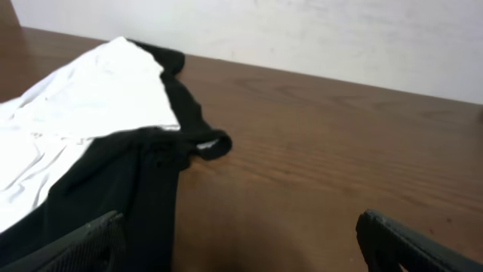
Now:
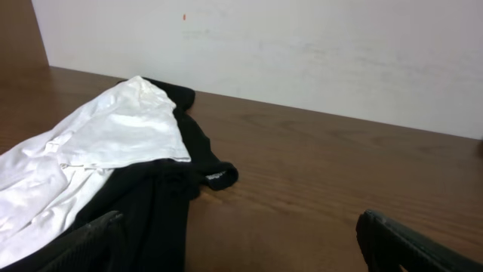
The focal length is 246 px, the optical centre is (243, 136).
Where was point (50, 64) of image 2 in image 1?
[22, 24]
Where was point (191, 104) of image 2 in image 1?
[181, 68]
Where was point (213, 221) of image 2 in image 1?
[205, 192]
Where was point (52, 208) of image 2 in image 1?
[23, 182]
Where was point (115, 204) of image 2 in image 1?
[95, 176]
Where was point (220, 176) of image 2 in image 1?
[213, 145]
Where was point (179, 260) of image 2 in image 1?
[168, 234]
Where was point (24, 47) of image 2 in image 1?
out of view
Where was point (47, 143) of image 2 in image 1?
[17, 111]
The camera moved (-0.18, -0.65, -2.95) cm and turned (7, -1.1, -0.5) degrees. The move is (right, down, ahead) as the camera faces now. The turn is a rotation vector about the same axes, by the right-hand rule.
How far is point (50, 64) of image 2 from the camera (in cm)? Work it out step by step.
Match in image 1: (22, 24)
Lens distortion: small
With the camera's turn undone = (22, 24) rotated by (-7, 1.1, 0.5) degrees = (41, 58)
Disparity in x = 41 − 50 = -9 px, too small to triangulate
Depth ≈ 62.9 cm
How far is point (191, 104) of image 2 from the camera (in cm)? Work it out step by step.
Match in image 1: (181, 68)
Lens distortion: small
With the camera's turn undone = (181, 68) rotated by (-7, 1.1, 0.5) degrees = (188, 99)
Disparity in y = 99 − 104 = -5 px, too small to triangulate
Depth ≈ 54.7 cm
